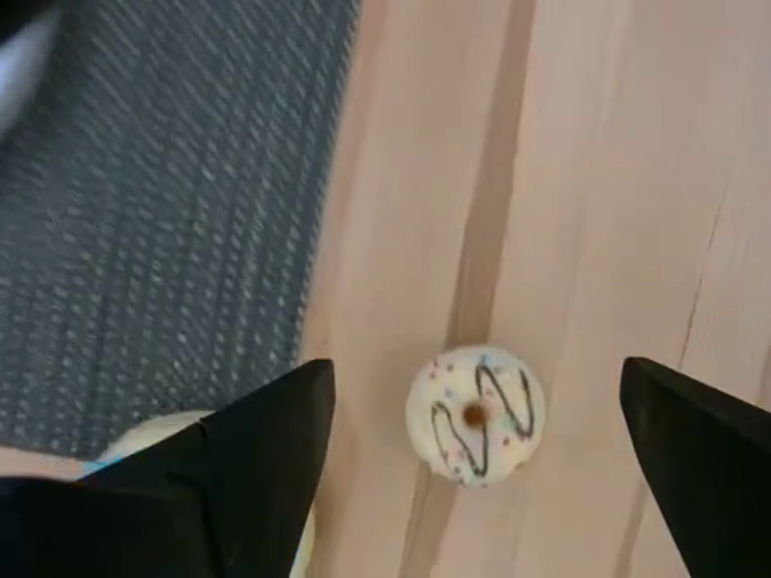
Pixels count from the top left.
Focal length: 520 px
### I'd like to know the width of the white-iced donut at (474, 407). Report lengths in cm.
4.9

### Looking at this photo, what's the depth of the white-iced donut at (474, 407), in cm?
18.2

